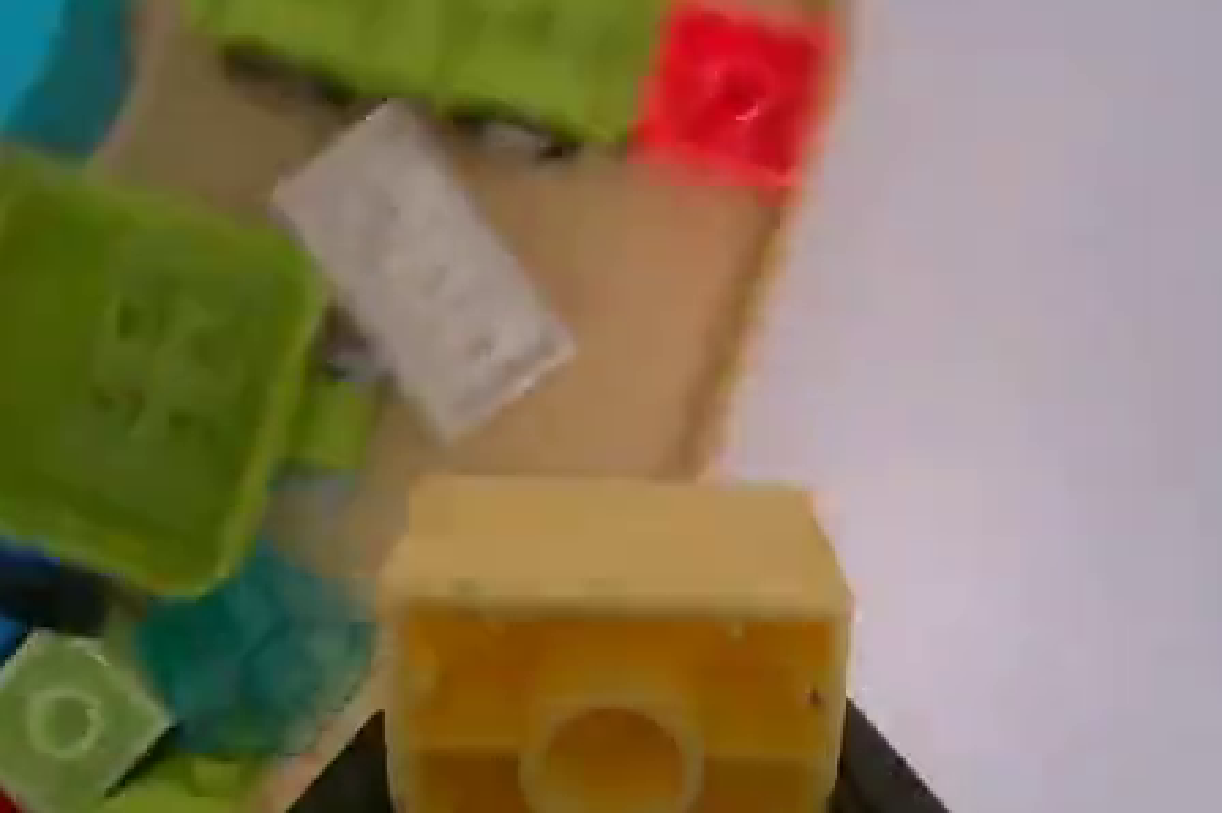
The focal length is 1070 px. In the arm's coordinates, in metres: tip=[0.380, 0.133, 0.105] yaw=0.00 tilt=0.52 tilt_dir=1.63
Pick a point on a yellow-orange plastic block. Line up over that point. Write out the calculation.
Yellow-orange plastic block: at (612, 732)
Going straight down, the gripper lands at: (612, 757)
Gap right in the image ≈ 0.001 m
Gap up in the image ≈ 0.007 m
Image right, in the arm's axes = (cos(yaw), sin(yaw)) = (cos(0.00), sin(0.00)) = (1.000, 0.000)
Image up, in the arm's axes = (-sin(yaw), cos(yaw)) = (0.000, 1.000)
Move = gap right · image right + gap up · image up = 0.001 · (1.000, 0.000) + 0.007 · (0.000, 1.000) = (0.001, 0.007) m
Target = tip + move = (0.380, 0.133) + (0.001, 0.007) = (0.381, 0.140) m
Length of the move = √(0.001² + 0.007²) = 0.007 m
Lined up before the move (within 0.02 m)? 0.007 < 0.02, so yes
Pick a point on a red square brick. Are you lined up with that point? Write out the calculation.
Red square brick: at (737, 94)
Going straight down, the gripper lands at: (612, 757)
Gap right in the image ≈ 0.022 m
Gap up in the image ≈ 0.096 m
Image right, in the arm's axes = (cos(yaw), sin(yaw)) = (cos(0.00), sin(0.00)) = (1.000, 0.000)
Image up, in the arm's axes = (-sin(yaw), cos(yaw)) = (0.000, 1.000)
Move = gap right · image right + gap up · image up = 0.022 · (1.000, 0.000) + 0.096 · (0.000, 1.000) = (0.022, 0.096) m
Target = tip + move = (0.380, 0.133) + (0.022, 0.096) = (0.402, 0.229) m
Length of the move = √(0.022² + 0.096²) = 0.098 m
Lined up (within 0.02 m)? 0.098 ≥ 0.02, so no
